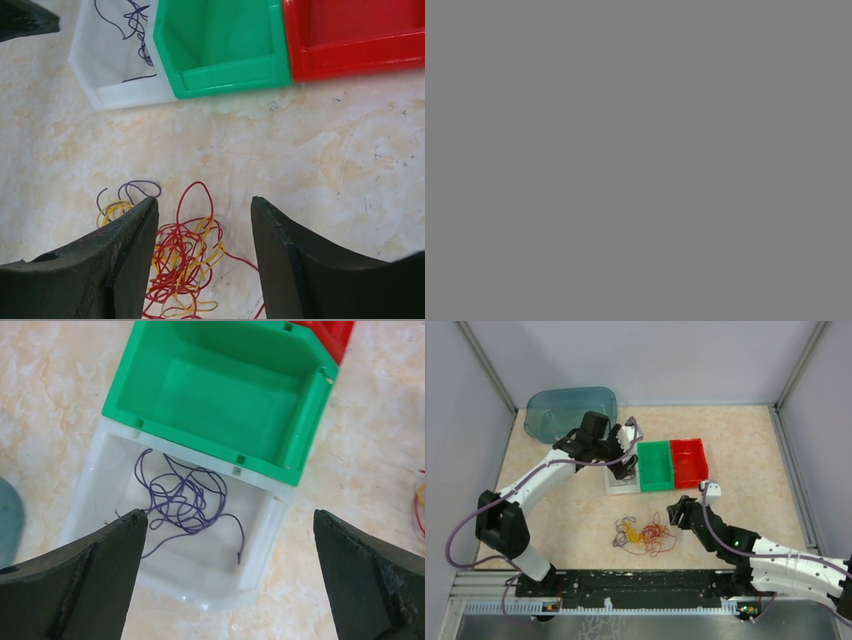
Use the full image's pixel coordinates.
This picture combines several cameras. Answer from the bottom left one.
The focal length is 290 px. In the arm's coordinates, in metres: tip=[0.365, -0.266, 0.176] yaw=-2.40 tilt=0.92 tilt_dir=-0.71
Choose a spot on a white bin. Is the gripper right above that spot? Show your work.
White bin: pixel (255, 568)
Spot straight below the gripper: (251, 504)
Gap right in the picture: about 0.005 m
Gap up in the picture: about -0.058 m
Picture right, in the arm's axes = (cos(yaw), sin(yaw)) = (cos(-2.40), sin(-2.40)) = (-0.737, -0.675)
Picture up, in the arm's axes = (-sin(yaw), cos(yaw)) = (0.675, -0.737)
Move = gap right * picture right + gap up * picture up = 0.005 * (-0.737, -0.675) + (-0.058) * (0.675, -0.737) = (-0.043, 0.039) m
Target = tip + move = (0.365, -0.266) + (-0.043, 0.039) = (0.322, -0.227) m
Distance to move = sqrt((-0.043)^2 + 0.039^2) = 0.058 m
Lined up (within 0.02 m)? 0.058 >= 0.02, so no
